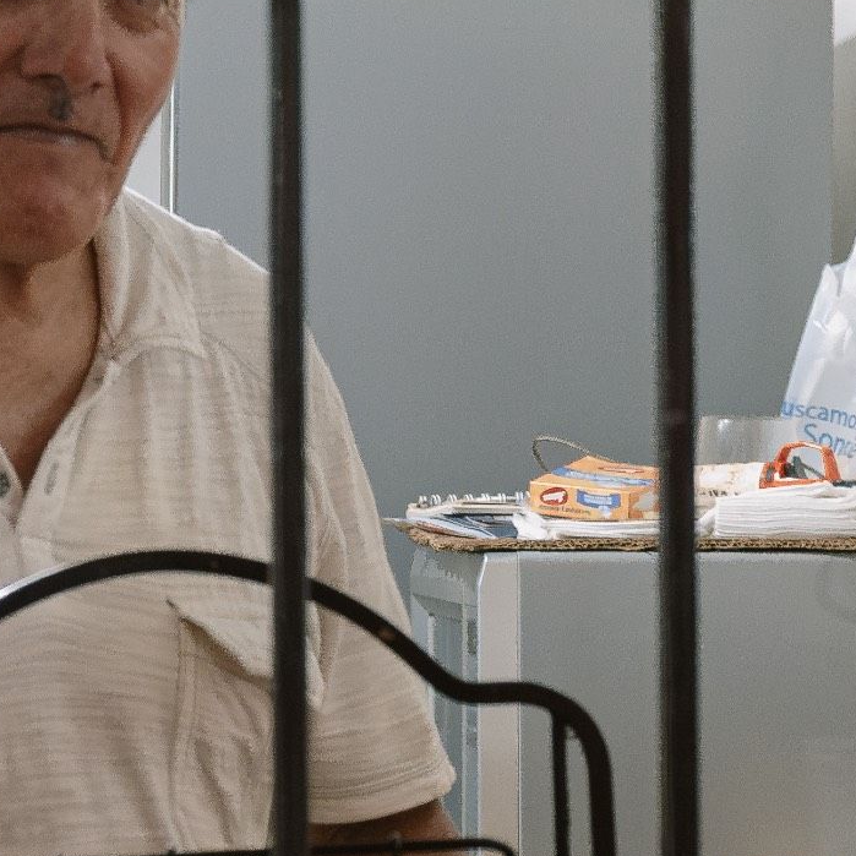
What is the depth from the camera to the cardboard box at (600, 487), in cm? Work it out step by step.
Edges: (528, 486), (658, 509)
Real span parallel to the image plane ≈ 15.2 cm
Span in the image = √((658 - 528)² + (509 - 486)²) = 132 px
Focal length ≈ 2350 px
Distance = focal length · real span / span in the image = 2350 · 15.2 / 132 = 270.6 cm
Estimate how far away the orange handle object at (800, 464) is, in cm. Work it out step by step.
Edges: (762, 468), (839, 464)
Real span parallel to the image plane ≈ 9.0 cm
Span in the image = √((839 - 762)² + (468 - 464)²) = 77 px
Distance = focal length · real span / span in the image = 2350 · 9.0 / 77 = 274.7 cm
